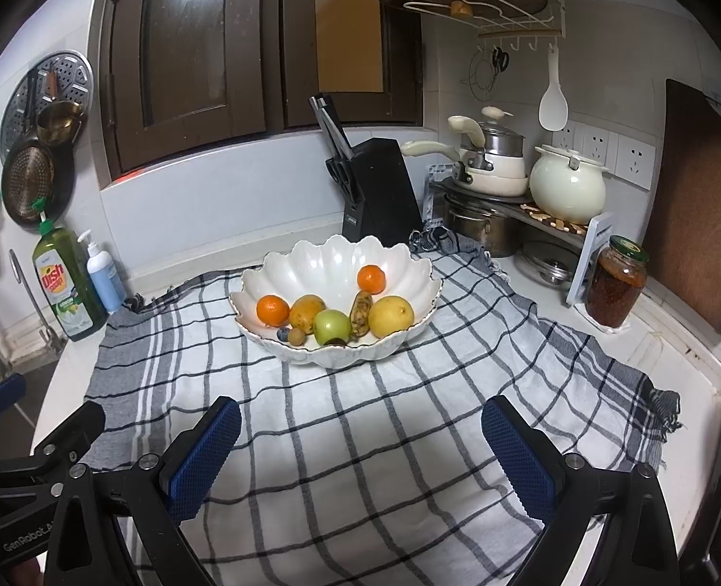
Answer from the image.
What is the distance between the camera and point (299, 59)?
roughly 49.4 centimetres
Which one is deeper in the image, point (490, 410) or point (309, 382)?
point (309, 382)
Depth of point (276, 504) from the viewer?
roughly 21.0 centimetres
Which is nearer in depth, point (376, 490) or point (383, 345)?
point (376, 490)
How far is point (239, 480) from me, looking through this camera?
roughly 22.7 centimetres
